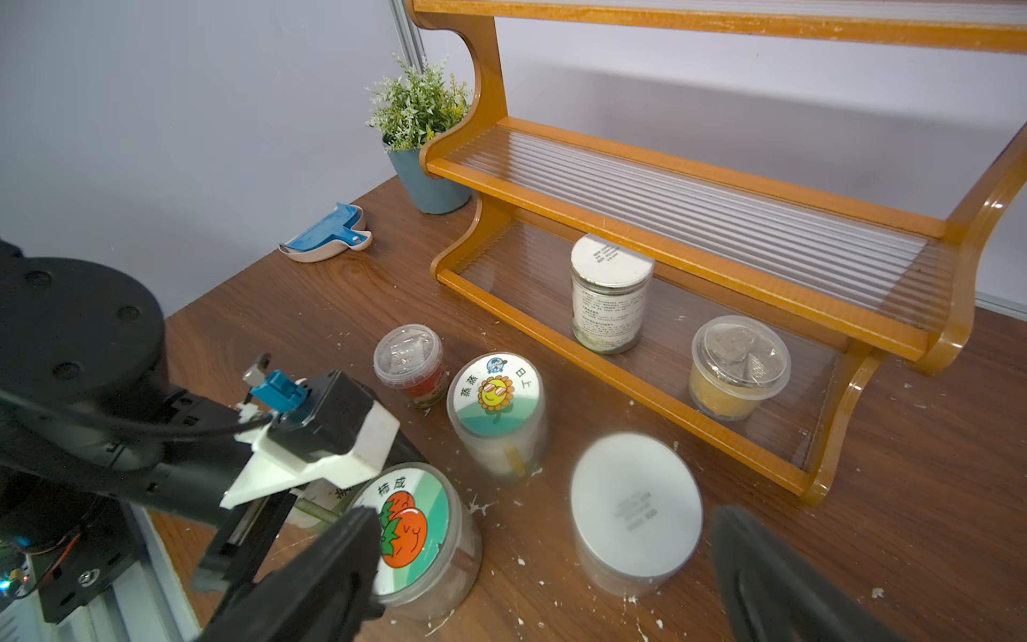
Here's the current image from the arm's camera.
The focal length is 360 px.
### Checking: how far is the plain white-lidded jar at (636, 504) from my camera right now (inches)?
Roughly 9.3 inches.

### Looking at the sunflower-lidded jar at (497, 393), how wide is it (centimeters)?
8.1 centimeters

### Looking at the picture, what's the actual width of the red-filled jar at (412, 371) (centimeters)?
About 6.5 centimeters across.

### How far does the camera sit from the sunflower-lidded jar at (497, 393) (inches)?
Approximately 12.5 inches.

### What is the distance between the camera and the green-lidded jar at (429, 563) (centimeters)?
Estimated at 23.6 centimeters.

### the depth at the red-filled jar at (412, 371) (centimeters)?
It's 36.8 centimeters away.

